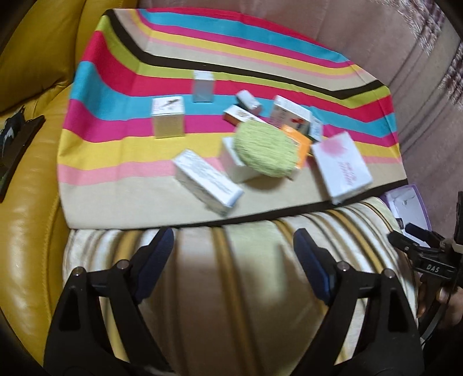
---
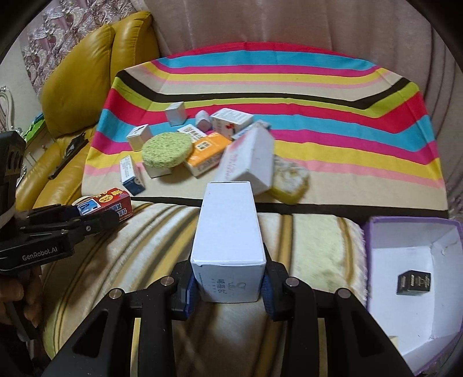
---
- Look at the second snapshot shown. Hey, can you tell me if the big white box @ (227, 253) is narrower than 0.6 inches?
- No.
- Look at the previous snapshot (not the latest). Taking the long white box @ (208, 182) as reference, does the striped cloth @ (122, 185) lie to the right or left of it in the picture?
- Left.
